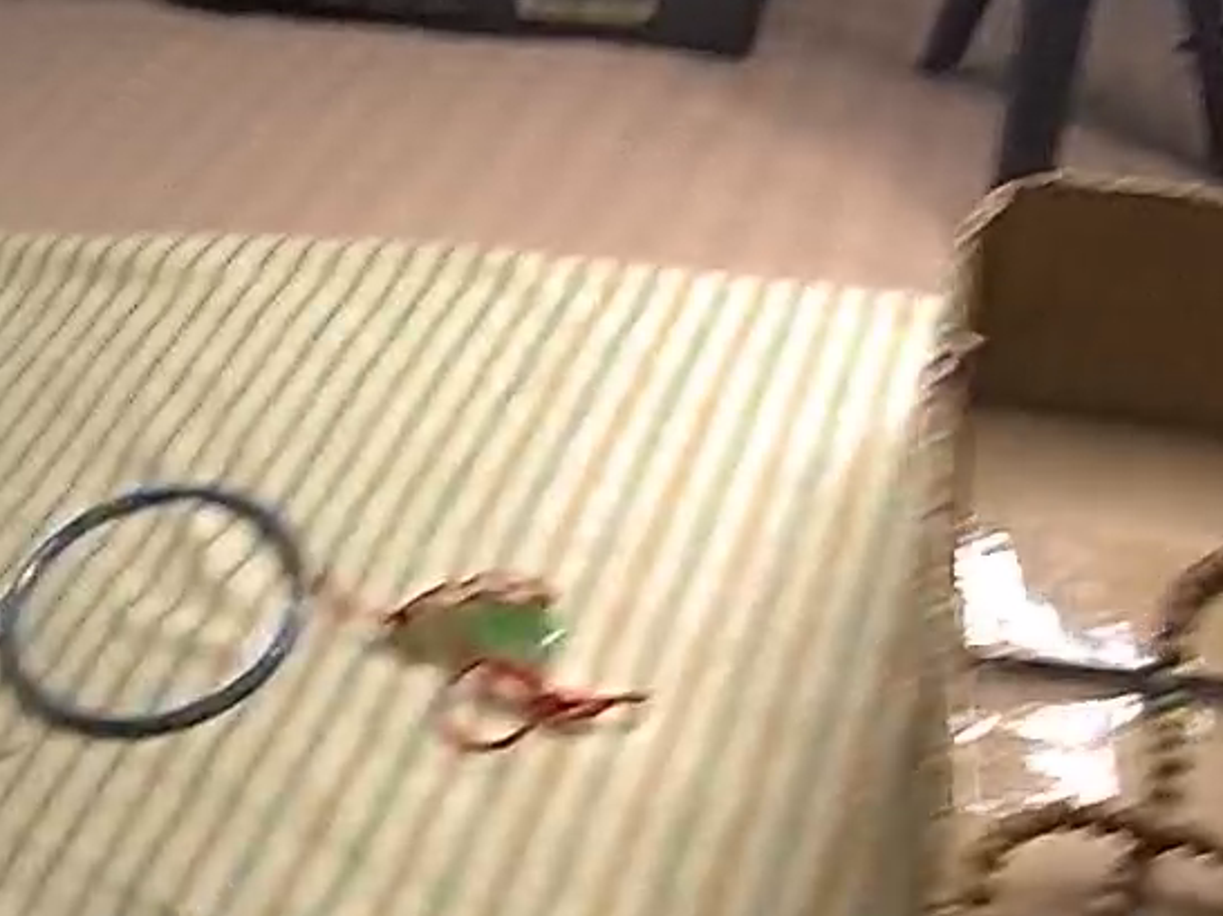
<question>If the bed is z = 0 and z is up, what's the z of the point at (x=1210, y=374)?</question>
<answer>1.0 inches</answer>
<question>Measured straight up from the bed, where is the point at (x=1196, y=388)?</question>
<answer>0.8 inches</answer>
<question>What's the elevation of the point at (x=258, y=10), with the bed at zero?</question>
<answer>0.0 inches</answer>
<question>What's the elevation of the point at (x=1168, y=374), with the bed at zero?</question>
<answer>0.9 inches</answer>
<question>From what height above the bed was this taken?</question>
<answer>8.7 inches</answer>
